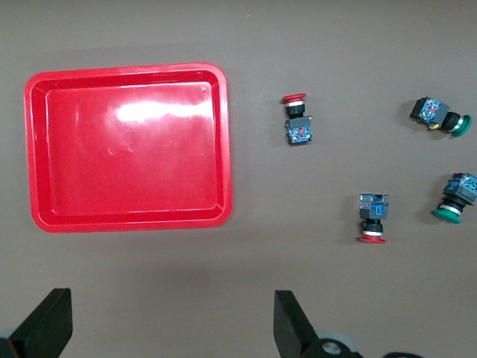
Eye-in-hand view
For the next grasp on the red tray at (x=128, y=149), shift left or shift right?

It's left for the red tray at (x=128, y=149).

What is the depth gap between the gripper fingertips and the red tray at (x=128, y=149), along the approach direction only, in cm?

Estimated 42.2 cm.

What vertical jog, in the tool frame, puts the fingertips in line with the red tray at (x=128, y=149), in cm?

Move the gripper 5.5 cm up.

